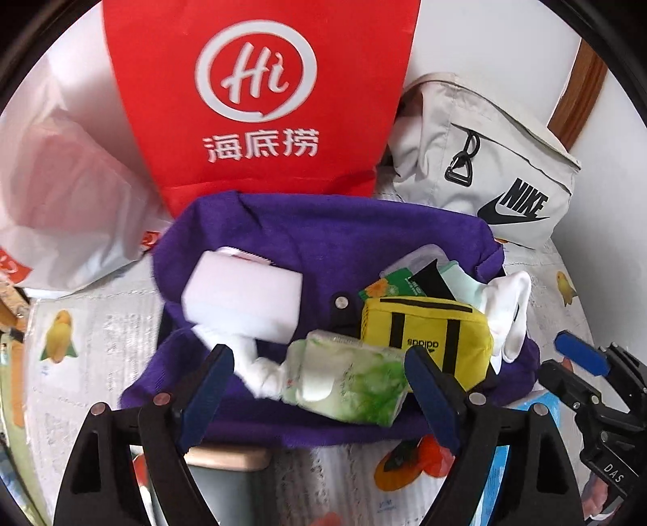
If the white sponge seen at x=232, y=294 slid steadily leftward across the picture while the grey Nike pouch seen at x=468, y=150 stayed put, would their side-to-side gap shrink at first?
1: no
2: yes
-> 1: no
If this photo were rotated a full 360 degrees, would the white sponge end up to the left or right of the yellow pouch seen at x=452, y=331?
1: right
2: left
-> 2: left
